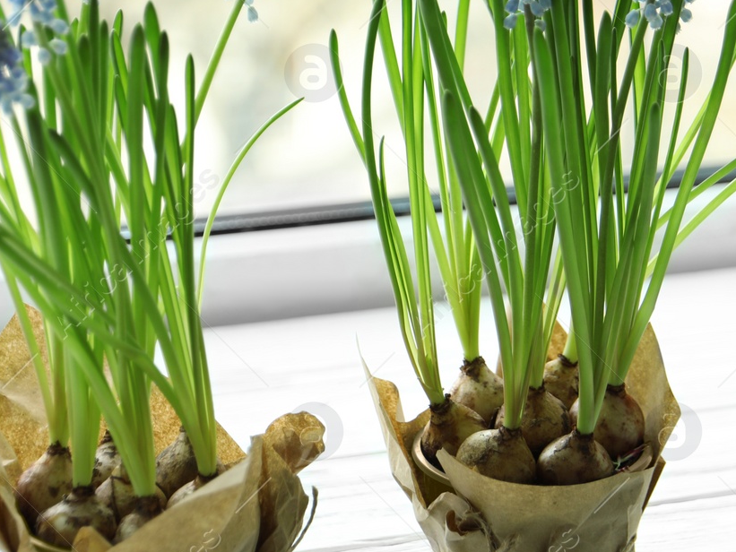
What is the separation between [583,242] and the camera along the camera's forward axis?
2.34ft

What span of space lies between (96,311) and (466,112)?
9.2 inches

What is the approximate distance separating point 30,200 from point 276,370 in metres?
0.34

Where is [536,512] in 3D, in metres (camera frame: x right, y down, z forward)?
(0.09, 0.13, 0.73)

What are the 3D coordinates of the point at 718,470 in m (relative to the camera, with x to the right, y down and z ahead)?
(0.27, 0.15, 1.01)

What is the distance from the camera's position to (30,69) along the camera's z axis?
63 cm

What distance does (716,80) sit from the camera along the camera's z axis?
0.71 metres

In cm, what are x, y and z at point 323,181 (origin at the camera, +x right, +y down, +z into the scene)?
(-5, -10, 142)

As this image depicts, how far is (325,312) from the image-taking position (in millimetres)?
1356

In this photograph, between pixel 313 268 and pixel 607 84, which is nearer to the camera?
pixel 607 84

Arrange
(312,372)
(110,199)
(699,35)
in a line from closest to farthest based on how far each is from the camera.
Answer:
1. (110,199)
2. (312,372)
3. (699,35)

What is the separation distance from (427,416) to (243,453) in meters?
0.11

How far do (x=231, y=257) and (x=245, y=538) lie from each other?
63 cm

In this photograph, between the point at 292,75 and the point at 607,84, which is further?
the point at 292,75

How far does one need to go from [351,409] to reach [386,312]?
0.75ft

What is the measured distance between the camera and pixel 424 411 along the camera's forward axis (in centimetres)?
80

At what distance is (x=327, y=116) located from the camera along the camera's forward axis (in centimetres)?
141

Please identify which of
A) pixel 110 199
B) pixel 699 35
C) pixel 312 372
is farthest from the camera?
pixel 699 35

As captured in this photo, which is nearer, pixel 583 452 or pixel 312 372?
pixel 583 452

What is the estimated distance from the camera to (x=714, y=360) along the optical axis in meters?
1.20

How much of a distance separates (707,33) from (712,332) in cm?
38

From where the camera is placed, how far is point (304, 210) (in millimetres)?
1390

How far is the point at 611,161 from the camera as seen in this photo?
0.70m
